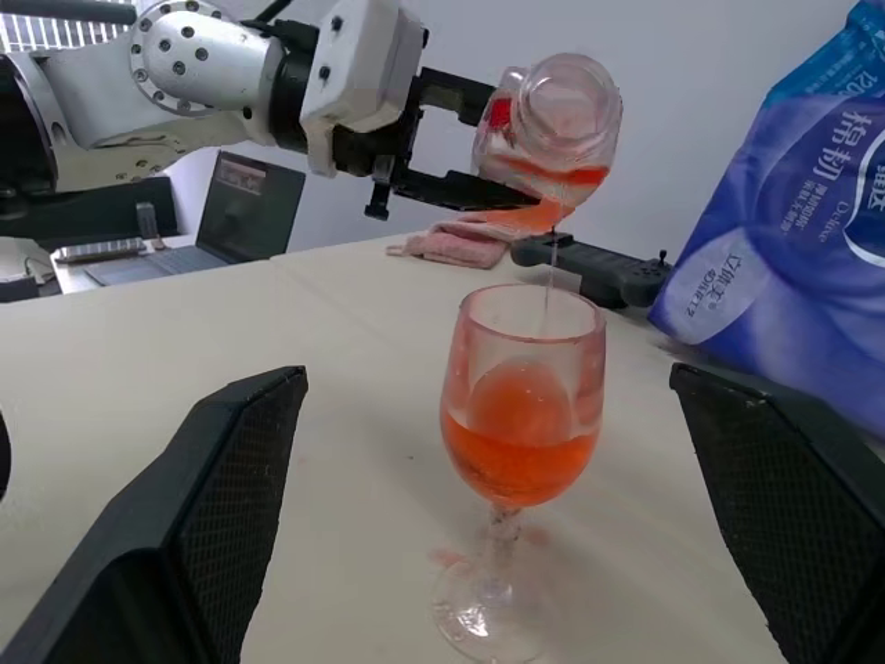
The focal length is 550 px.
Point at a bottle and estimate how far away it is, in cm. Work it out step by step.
Pixel: (545, 141)
Endpoints: (478, 126), (612, 155)
Span in pixels = √((612 - 478)² + (155 - 126)²) = 137 px
True span ≈ 6.3 cm
Depth = focal length · true span / span in pixels = 550 · 6.3 / 137 = 25.3 cm
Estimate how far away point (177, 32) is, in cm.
26.1
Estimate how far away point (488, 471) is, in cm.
24.0
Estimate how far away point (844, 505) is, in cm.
6.2
